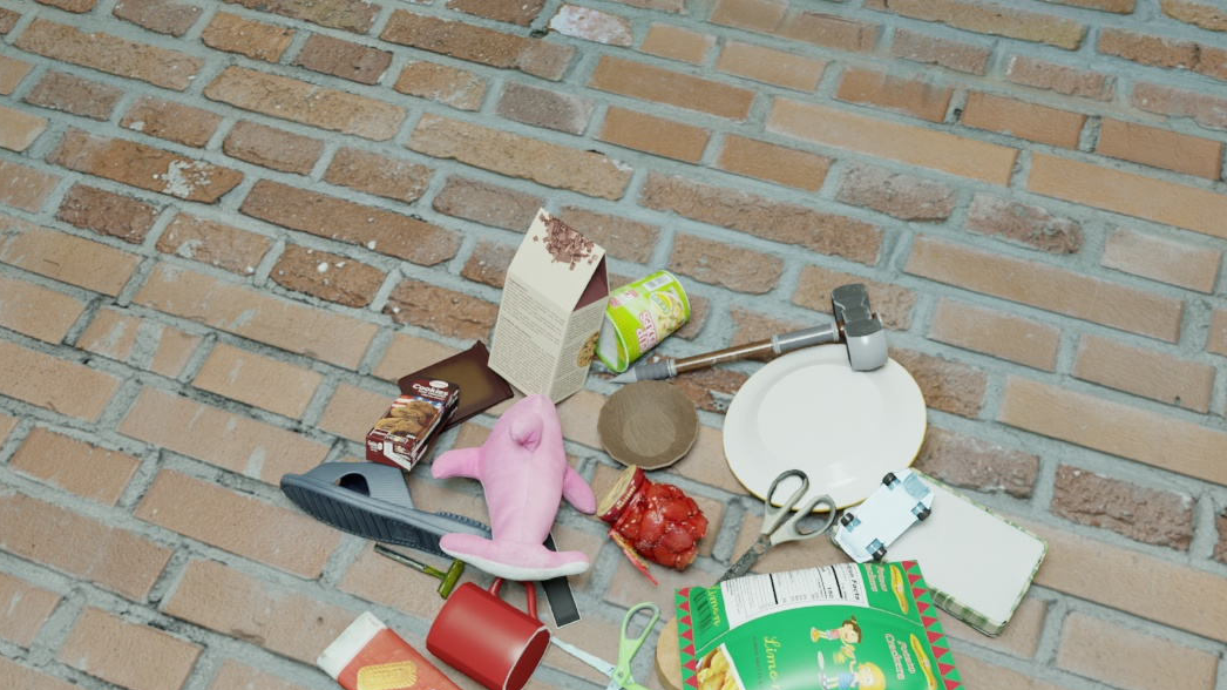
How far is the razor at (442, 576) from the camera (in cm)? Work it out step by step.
Opposite edges: (375, 543), (456, 584)
True span across the view ≈ 10.0 cm
Span in pixels = √((456 - 375)² + (584 - 543)²) = 91 px
Focal length ≈ 1080 px
Depth = focal length · true span / span in pixels = 1080 · 10.0 / 91 = 118.7 cm
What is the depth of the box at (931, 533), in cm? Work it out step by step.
Opposite edges: (848, 509), (1018, 605)
True span across the view ≈ 20.8 cm
Span in pixels = √((1018 - 848)² + (605 - 509)²) = 195 px
Depth = focal length · true span / span in pixels = 1080 · 20.8 / 195 = 115.2 cm
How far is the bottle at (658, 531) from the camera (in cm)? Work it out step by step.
Opposite edges: (613, 484), (693, 560)
True span across the view ≈ 11.9 cm
Span in pixels = √((693 - 613)² + (560 - 484)²) = 110 px
Depth = focal length · true span / span in pixels = 1080 · 11.9 / 110 = 116.8 cm
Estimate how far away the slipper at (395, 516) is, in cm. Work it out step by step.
Opposite edges: (281, 477), (489, 533)
True span across the view ≈ 23.7 cm
Span in pixels = √((489 - 281)² + (533 - 477)²) = 215 px
Depth = focal length · true span / span in pixels = 1080 · 23.7 / 215 = 119.1 cm
